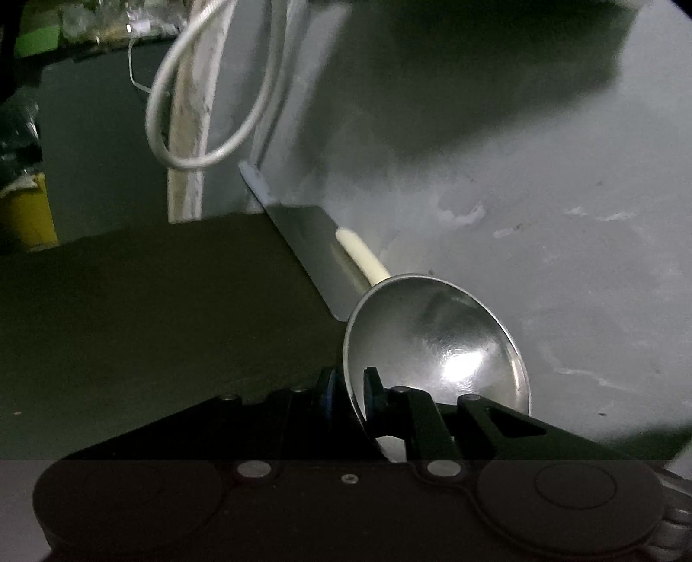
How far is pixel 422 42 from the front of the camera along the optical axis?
0.728 ft

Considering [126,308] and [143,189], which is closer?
[126,308]

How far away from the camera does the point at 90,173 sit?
2.088 ft

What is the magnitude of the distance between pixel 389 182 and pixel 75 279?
1.031 ft

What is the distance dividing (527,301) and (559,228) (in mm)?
62

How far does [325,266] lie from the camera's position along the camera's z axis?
32.4 cm

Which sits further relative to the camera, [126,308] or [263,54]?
[263,54]

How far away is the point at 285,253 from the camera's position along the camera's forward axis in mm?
326

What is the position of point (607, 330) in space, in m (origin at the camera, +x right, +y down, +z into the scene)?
(0.177, 0.023, 0.169)

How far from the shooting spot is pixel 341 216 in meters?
0.373

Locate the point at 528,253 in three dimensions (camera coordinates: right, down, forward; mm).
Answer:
(131, -31, 211)

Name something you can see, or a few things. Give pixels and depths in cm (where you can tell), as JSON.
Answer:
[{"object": "wall", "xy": [519, 195], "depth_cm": 20.5}, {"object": "shiny steel bowl", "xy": [437, 342], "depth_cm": 20.4}, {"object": "metal sheet", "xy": [312, 255], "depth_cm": 32.7}, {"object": "yellow container", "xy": [26, 212]}, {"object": "cream cylinder", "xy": [363, 260], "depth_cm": 33.1}]

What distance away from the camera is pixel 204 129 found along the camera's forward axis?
45.8 centimetres

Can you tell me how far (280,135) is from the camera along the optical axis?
1.455 ft

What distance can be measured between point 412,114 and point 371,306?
0.193 metres

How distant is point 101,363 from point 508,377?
0.285 meters

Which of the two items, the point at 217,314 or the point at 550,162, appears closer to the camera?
the point at 550,162

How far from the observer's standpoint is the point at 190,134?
0.457 m
